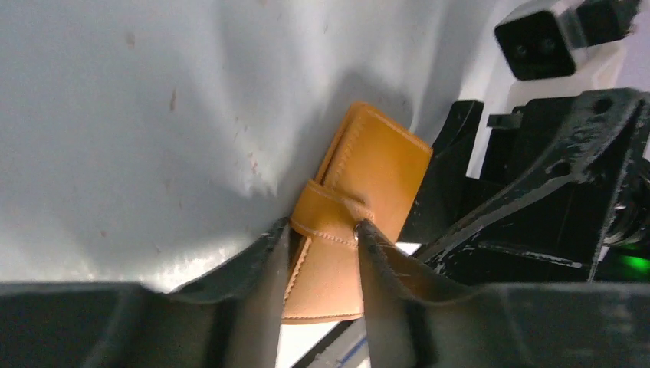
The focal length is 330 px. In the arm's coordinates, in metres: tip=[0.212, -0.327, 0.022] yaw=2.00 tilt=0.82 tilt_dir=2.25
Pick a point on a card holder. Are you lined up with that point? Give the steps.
Card holder: pixel (383, 169)
Spot straight below the gripper: (324, 226)
Error right in the picture ≈ 0.040 m
Error up in the picture ≈ 0.013 m
Picture right, in the arm's axes = (cos(yaw), sin(yaw)) = (cos(2.00), sin(2.00)) = (-0.416, 0.909)
Picture up, in the arm's axes = (-sin(yaw), cos(yaw)) = (-0.909, -0.416)
Move = error right * picture right + error up * picture up = 0.040 * (-0.416, 0.909) + 0.013 * (-0.909, -0.416) = (-0.028, 0.031) m
Target = tip + move = (0.212, -0.327) + (-0.028, 0.031) = (0.184, -0.296) m
Length of the move = sqrt((-0.028)^2 + 0.031^2) = 0.042 m
Lined up (within 0.02 m)? 0.042 >= 0.02, so no
